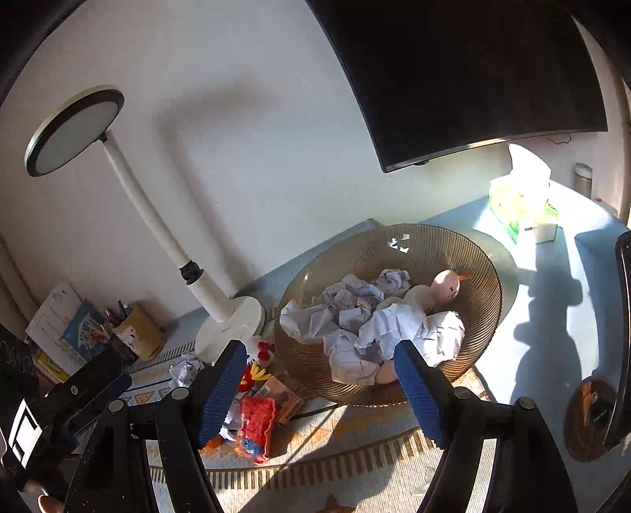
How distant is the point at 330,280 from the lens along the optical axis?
0.370 m

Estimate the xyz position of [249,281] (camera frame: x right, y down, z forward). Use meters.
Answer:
(-0.148, 0.003, 0.503)

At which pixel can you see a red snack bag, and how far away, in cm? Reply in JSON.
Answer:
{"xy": [256, 426], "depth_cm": 23.7}

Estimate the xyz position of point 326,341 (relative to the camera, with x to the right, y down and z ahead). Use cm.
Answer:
(0.9, 6.7, 26.0)

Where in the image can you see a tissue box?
(525,209)

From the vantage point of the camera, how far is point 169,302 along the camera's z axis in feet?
1.648

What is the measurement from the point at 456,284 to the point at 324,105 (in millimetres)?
338

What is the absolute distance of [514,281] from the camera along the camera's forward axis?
0.896 feet

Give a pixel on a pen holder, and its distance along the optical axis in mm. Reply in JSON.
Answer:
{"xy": [138, 328], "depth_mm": 441}

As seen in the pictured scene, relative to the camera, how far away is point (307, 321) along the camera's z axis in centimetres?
28.1

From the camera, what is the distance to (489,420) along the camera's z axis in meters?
0.055

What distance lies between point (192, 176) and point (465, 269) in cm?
45.3

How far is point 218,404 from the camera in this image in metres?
0.075

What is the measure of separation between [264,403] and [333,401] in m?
0.103

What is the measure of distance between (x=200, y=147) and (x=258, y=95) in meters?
0.132

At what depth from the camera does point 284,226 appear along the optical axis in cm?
44.6

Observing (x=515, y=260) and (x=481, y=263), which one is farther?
(x=515, y=260)

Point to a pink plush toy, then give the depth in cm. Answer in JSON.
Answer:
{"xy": [446, 286], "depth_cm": 25.4}

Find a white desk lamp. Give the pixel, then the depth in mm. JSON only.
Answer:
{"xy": [229, 316], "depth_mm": 445}

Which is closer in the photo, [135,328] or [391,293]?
[391,293]

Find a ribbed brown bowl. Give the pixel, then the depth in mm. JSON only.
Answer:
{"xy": [481, 292], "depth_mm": 231}

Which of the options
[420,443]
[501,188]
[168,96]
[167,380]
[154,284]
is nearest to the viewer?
[420,443]

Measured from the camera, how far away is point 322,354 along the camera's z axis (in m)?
0.295
